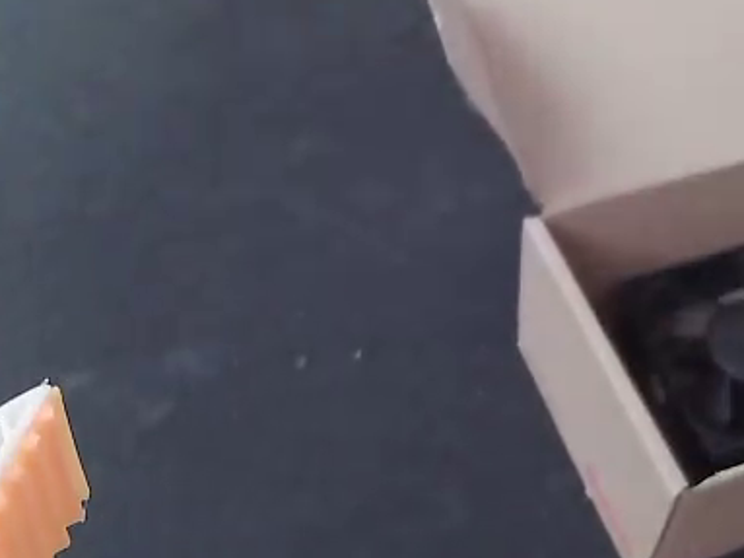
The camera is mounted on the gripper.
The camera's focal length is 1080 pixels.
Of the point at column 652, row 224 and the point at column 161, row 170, the point at column 161, row 170 is lower.
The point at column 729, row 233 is 0.05 metres above the table.
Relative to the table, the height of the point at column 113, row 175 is 0.00 metres.
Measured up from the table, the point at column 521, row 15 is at 0.11 metres.
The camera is 0.39 metres above the table.
